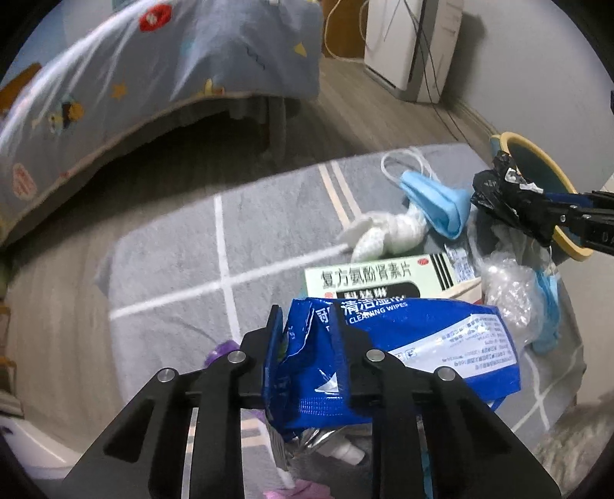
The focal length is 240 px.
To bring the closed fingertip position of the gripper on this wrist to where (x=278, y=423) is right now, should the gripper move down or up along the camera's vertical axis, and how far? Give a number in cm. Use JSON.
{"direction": "down", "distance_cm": 3.7}

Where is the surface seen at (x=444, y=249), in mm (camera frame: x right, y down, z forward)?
(130, -4, 197)

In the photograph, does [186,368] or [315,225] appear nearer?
[186,368]

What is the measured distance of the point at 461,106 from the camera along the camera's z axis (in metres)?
0.71

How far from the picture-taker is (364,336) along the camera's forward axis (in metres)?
0.09

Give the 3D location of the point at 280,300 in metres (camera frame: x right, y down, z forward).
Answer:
(-0.021, 0.037, 0.184)

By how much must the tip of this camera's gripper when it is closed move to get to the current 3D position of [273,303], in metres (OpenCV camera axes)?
(-0.026, 0.004, 0.052)

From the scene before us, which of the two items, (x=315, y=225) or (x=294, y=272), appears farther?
(x=315, y=225)

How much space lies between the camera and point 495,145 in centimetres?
24.9

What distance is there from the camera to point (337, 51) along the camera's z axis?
1015 millimetres

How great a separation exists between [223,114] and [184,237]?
0.73 m

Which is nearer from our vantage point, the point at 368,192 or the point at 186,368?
the point at 186,368

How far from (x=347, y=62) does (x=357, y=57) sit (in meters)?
0.14

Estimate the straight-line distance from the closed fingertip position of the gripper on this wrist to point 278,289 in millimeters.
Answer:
62

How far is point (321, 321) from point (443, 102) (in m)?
1.19

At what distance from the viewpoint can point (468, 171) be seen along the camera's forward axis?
248mm

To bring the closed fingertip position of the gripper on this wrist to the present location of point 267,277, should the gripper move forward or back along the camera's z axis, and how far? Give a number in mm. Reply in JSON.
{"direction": "forward", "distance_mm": 62}

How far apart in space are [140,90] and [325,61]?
1134 mm

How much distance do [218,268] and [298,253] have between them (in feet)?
0.23

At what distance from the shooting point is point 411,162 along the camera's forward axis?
0.25 meters

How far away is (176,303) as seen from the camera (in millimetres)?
181

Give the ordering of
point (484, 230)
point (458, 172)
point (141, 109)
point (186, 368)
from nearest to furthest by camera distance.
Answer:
point (186, 368)
point (484, 230)
point (458, 172)
point (141, 109)

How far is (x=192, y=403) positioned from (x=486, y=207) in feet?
0.76

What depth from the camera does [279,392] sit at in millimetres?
89

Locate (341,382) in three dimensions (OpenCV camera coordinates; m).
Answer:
(0.012, 0.045, 0.073)

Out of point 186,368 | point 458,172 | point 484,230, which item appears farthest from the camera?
point 458,172

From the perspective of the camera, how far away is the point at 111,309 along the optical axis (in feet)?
0.56
